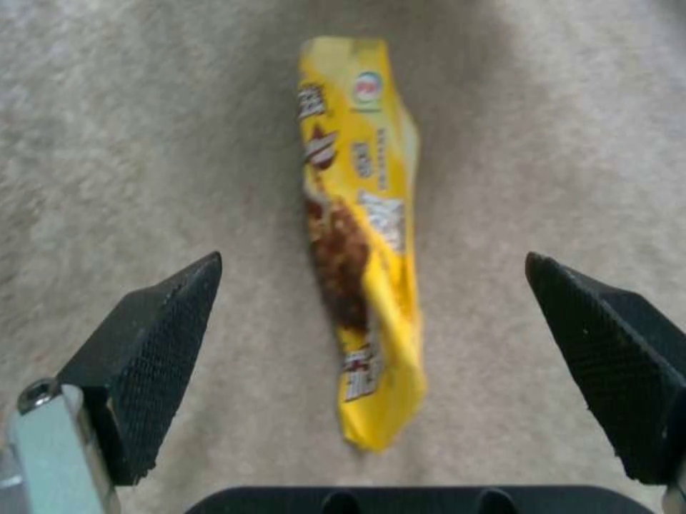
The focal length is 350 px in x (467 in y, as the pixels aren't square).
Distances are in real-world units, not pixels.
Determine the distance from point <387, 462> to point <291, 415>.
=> About 6.2 centimetres.
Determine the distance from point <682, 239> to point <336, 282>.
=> About 30.3 centimetres.
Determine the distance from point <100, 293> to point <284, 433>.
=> About 13.8 centimetres.
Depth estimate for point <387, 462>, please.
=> About 20.2 centimetres.
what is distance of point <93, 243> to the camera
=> About 23.4 centimetres.
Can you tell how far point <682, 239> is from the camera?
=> About 29.5 centimetres.
